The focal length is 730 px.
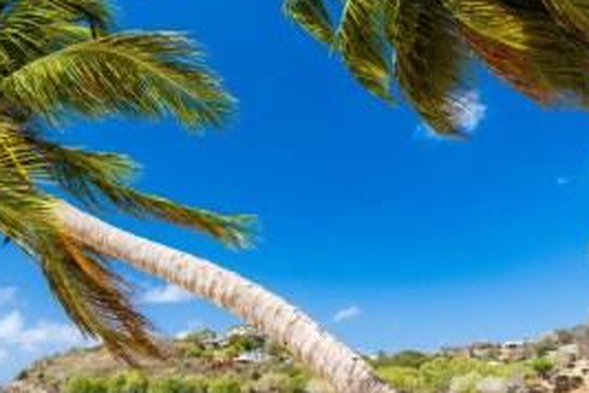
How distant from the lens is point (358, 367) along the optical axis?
167 inches

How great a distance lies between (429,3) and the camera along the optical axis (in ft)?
27.2

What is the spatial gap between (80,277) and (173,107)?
5.87ft

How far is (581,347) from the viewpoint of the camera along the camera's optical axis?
62.9 m

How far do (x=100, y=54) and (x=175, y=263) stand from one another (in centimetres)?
224

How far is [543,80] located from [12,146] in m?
5.30

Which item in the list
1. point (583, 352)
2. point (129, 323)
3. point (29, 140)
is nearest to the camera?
point (129, 323)

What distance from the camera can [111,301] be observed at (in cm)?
626

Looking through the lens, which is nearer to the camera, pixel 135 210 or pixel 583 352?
pixel 135 210

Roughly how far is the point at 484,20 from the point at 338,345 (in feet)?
11.8

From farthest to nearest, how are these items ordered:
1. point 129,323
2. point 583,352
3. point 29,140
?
point 583,352, point 29,140, point 129,323

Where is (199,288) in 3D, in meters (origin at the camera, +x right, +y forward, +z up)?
(-0.68, 5.13, -0.64)

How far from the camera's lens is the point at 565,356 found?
59466 millimetres

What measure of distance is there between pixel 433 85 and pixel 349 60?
39.5 inches

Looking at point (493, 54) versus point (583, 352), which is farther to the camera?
point (583, 352)

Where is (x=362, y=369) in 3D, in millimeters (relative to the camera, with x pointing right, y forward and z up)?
(365, 4235, -971)

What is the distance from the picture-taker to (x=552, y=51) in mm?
7679

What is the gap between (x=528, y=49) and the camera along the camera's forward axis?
7.10 m

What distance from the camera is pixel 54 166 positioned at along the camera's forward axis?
738cm

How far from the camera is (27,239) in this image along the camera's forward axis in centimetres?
586

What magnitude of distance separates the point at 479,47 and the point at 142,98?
11.7 feet

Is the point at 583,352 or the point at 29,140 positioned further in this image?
the point at 583,352

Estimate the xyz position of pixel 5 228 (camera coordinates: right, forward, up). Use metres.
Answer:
(-2.38, 5.81, -0.27)
